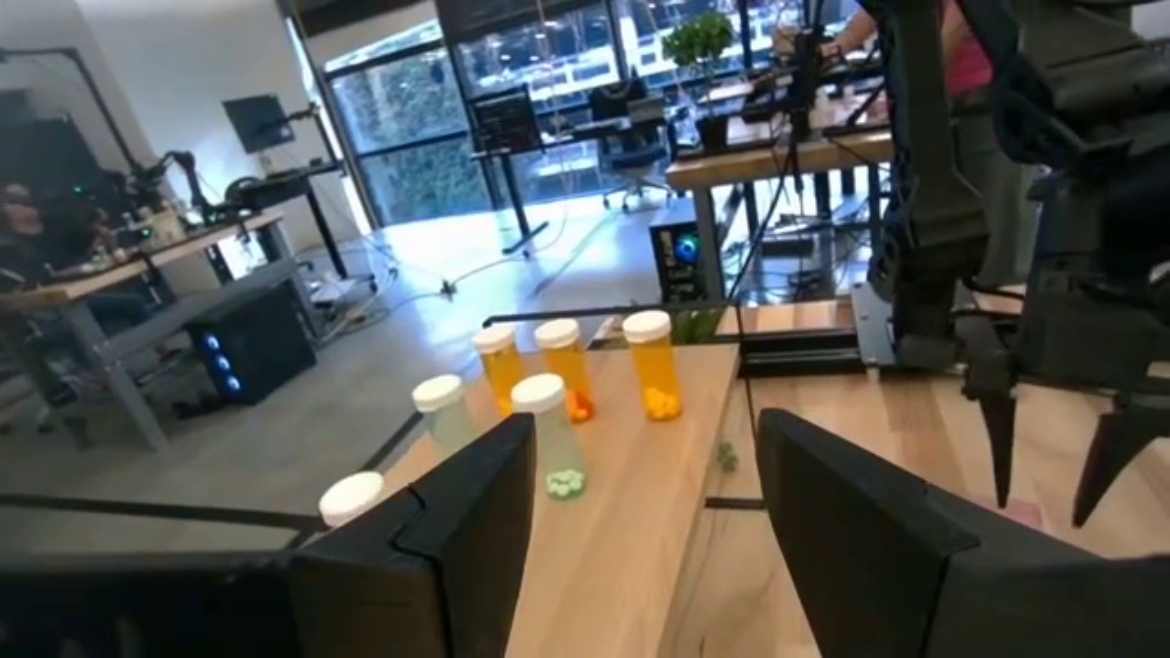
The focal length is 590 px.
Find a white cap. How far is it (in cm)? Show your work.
Position in the image: (648, 326)
Endpoints: (624, 327), (670, 327)
Size in pixels = 670 - 624 = 46 px
Physical size ~ 2.5 cm
Distance = focal length * physical size / size in pixels = 590 * 2.5 / 46 = 32.1 cm
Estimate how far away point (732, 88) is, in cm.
213.3
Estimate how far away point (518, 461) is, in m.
0.087
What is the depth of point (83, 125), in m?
3.387
